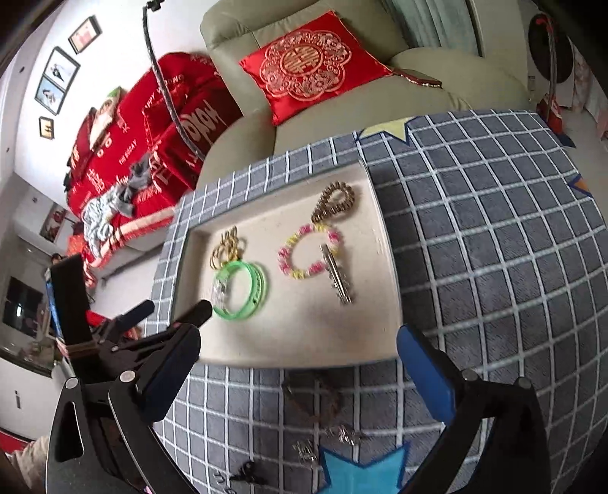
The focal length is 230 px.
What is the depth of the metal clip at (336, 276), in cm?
23.0
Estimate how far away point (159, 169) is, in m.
0.756
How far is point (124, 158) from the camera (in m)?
1.293
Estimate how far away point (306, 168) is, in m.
0.333
